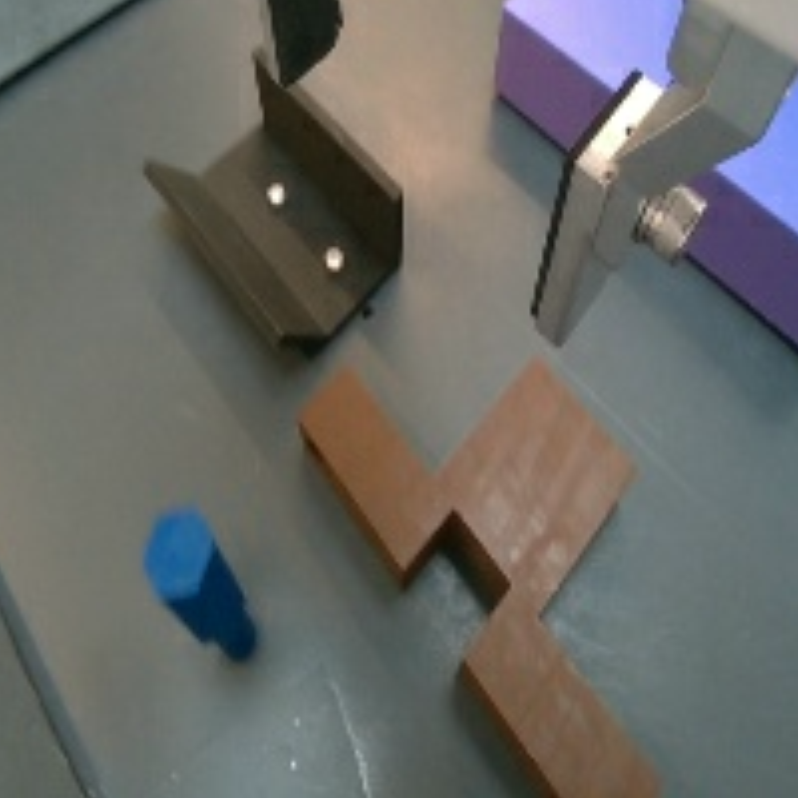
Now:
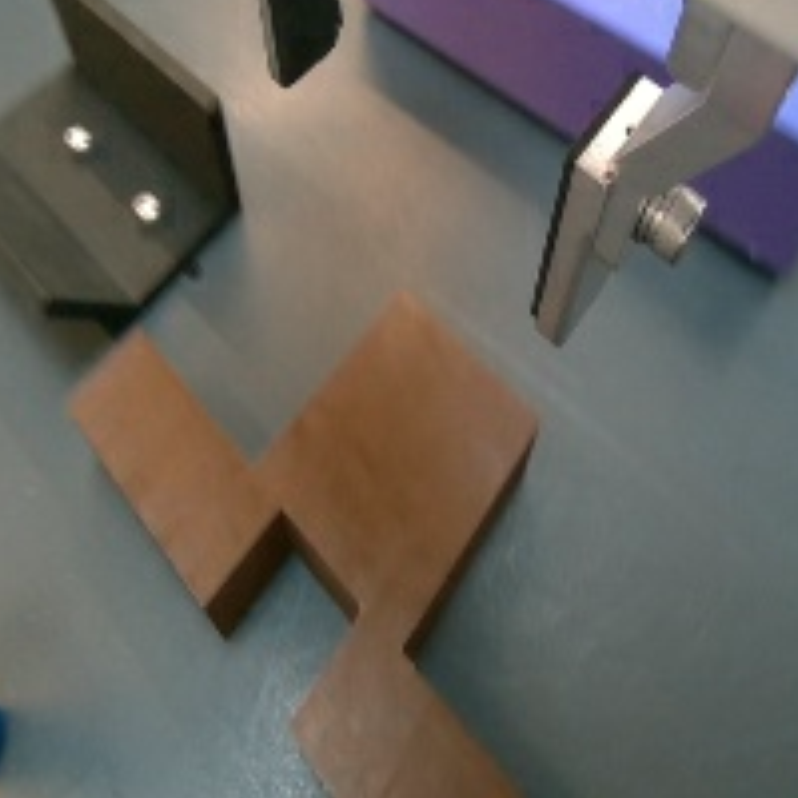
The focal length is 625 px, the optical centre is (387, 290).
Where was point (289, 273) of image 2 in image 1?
[439, 321]
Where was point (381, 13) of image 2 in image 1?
[507, 102]
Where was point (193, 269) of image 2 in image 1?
[366, 311]
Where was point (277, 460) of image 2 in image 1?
[450, 472]
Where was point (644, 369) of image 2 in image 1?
[713, 432]
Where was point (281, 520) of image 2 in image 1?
[452, 516]
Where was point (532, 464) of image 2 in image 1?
[625, 498]
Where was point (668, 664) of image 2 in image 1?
[720, 654]
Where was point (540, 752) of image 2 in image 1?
[625, 700]
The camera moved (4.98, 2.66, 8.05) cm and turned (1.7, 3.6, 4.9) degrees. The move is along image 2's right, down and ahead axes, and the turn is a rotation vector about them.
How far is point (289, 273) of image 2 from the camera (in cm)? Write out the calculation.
Same point in image 1: (439, 321)
Lens distortion: small
With the camera's turn undone = (439, 321) rotated by (-1.7, -3.6, -4.9) degrees = (403, 337)
Disparity in x = 403 − 289 = 114 px
Pixels from centre = 403 − 387 = 16 px
Depth = (focal length × move right − pixels from centre × move ahead) / disparity = (625 × 4.98 − 16 × 8.05) / 114 = (3112.5 − 128.8) / 114 = 2983.7 / 114 = 26.2 cm
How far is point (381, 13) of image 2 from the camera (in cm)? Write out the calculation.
Same point in image 1: (507, 102)
Lens distortion: small, but non-square pixels can throw off triangulation
Estimated depth ≈ 34.1 cm
